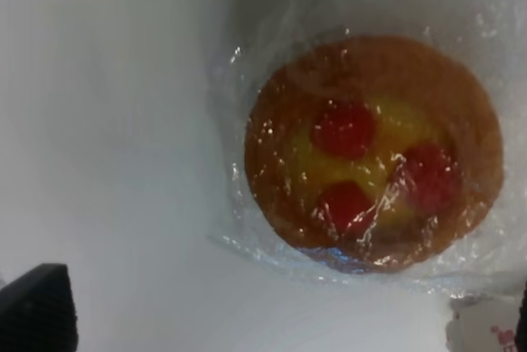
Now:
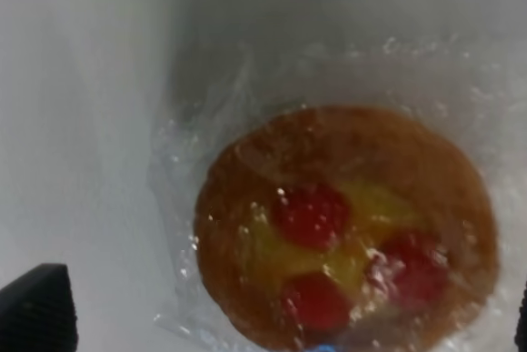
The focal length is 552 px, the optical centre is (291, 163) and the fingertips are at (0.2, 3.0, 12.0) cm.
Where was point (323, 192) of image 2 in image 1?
[356, 106]
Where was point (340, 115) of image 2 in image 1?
[371, 42]
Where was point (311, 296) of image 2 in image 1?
[343, 199]
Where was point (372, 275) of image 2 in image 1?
[395, 179]
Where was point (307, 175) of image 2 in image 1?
[343, 92]
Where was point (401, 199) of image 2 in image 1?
[421, 112]
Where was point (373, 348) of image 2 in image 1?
[394, 246]
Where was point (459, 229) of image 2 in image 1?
[469, 137]
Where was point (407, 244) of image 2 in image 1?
[424, 152]
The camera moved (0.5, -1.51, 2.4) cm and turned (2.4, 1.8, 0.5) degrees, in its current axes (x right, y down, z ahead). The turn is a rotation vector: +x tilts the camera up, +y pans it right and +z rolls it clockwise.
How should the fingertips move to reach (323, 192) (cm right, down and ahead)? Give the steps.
Same point in image 1: (356, 106)
Lens distortion: small
With the camera's turn undone = (356, 106) rotated by (-2.4, -1.8, -0.5) degrees = (338, 129)
Shift in y = 129 − 192 = -63 px
Pixels from centre = 129 − 163 = -34 px
Depth = (focal length × move down − pixels from centre × move ahead) / shift = (552 × (-1.51) − (-34) × 2.4) / (-63) = (-833.52 − (-81.6)) / (-63) = -751.92 / (-63) = 11.9 cm
Right of the camera = (x − centre x) × depth / focal length = (323 − 291) × 11.9 / 552 = 0.7 cm
Down from the camera = (y − centre y) × depth / focal length = (192 − 163) × 11.9 / 552 = 0.6 cm
From the fingertips = (right, down, depth) − fingertips = (0.7, 0.6, 11.9) − (0.2, 3.0, 12.0) = (0.5, -2.4, -0.1) cm
Between the fingers? no
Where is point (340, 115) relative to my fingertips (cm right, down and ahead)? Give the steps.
Same point in image 1: (371, 42)
Lens distortion: small
With the camera's turn undone = (371, 42) rotated by (-2.4, -1.8, -0.5) degrees = (352, 66)
Shift in y = 66 − 115 = -49 px
Pixels from centre = 66 − 163 = -97 px
Depth = (focal length × move down − pixels from centre × move ahead) / shift = (552 × (-1.51) − (-97) × 2.4) / (-49) = (-833.52 − (-232.8)) / (-49) = -600.72 / (-49) = 12.3 cm
Right of the camera = (x − centre x) × depth / focal length = (340 − 291) × 12.3 / 552 = 1.1 cm
Down from the camera = (y − centre y) × depth / focal length = (115 − 163) × 12.3 / 552 = -1.1 cm
From the fingertips = (right, down, depth) − fingertips = (1.1, -1.1, 12.3) − (0.2, 3.0, 12.0) = (0.9, -4.1, 0.3) cm
Between the fingers? no
